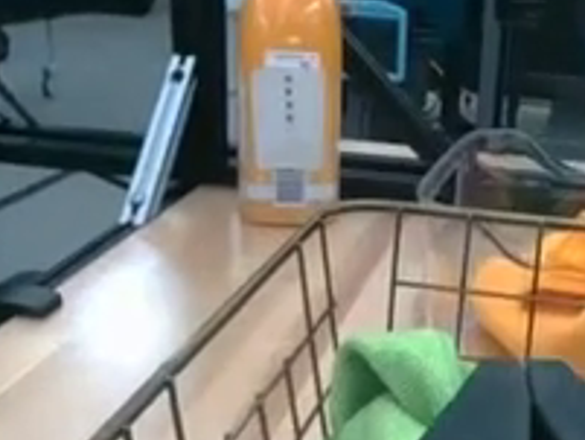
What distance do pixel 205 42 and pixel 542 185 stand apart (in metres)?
0.31

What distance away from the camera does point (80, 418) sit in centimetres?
45.9

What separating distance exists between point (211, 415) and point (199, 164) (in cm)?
37.0

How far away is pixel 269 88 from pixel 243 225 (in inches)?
4.19

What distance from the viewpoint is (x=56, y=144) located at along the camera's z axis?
0.86m

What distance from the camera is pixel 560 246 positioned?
1.514 feet

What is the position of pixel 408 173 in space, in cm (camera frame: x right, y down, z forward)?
(9.9, -3.9, 78.1)

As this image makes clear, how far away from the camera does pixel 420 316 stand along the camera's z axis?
556mm

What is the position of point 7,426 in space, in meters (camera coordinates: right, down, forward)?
(-0.128, 0.095, 0.455)

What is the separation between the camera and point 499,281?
19.52 inches

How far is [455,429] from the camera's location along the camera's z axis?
82mm

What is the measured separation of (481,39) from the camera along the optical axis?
2.80 meters

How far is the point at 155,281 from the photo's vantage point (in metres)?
0.61

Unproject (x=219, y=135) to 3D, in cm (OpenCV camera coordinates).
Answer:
(-5.6, -7.0, 80.1)

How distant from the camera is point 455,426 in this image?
8.3cm
